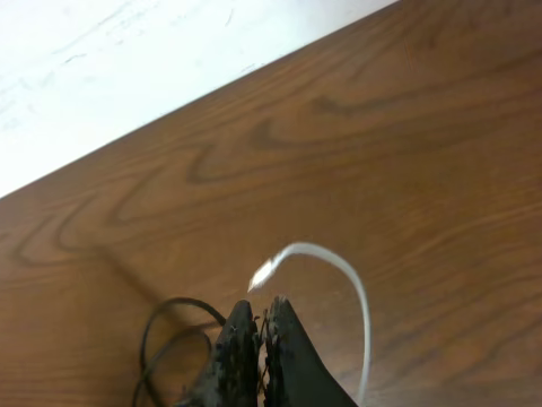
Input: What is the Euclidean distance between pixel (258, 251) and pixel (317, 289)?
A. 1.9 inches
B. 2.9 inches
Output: B.
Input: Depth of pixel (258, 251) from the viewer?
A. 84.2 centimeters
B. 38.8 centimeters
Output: B.
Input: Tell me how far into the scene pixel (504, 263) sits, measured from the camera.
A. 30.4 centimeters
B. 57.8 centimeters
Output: A.
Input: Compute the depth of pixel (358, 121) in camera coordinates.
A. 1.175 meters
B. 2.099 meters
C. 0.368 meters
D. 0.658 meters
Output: C.
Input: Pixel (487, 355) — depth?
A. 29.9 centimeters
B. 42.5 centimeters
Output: A.
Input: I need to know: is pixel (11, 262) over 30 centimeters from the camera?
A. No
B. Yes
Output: B.
